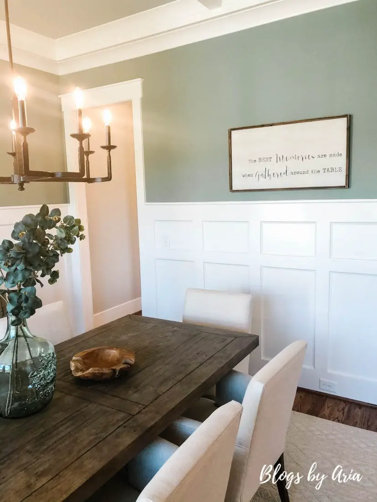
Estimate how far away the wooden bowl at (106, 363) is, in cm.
163.8
